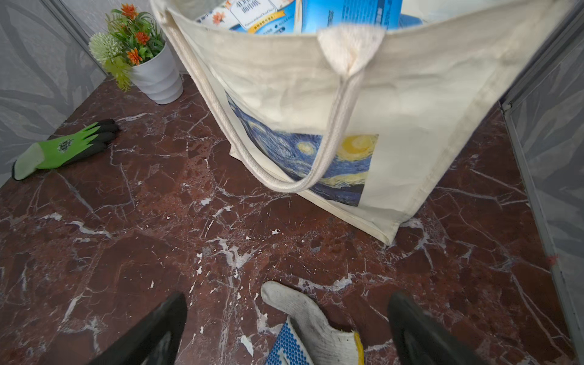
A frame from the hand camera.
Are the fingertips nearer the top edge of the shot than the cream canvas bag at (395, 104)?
No.
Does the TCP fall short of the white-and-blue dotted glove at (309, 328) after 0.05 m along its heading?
yes
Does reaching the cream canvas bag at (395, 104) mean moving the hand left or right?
Right, that's it.
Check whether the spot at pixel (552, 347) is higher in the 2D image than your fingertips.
No.
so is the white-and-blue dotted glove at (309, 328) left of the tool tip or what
no
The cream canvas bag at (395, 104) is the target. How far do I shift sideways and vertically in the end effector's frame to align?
The in-plane displacement from the gripper axis to the cream canvas bag at (395, 104) amounts to 0.083 m right and 0.068 m up.
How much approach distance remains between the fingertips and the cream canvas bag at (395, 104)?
Approx. 0.104 m.
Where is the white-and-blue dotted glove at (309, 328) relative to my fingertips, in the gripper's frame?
Move the gripper 0.033 m right, 0.211 m down and 0.111 m forward.
